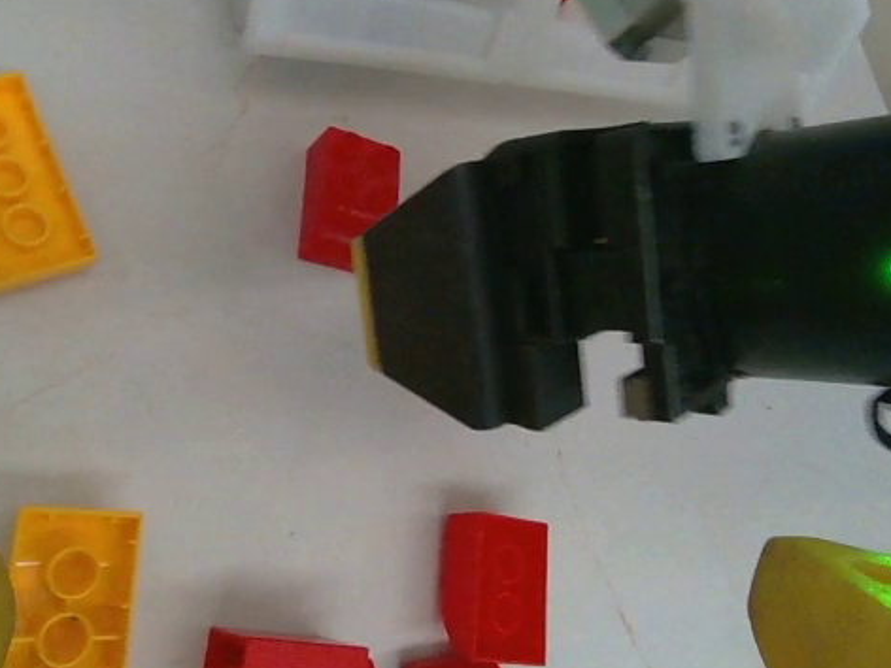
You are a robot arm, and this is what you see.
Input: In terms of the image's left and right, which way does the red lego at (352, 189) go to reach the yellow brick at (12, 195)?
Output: Left.
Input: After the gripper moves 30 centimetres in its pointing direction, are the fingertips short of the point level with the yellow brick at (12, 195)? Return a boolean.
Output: False
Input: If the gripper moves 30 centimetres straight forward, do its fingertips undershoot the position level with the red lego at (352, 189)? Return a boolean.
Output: False
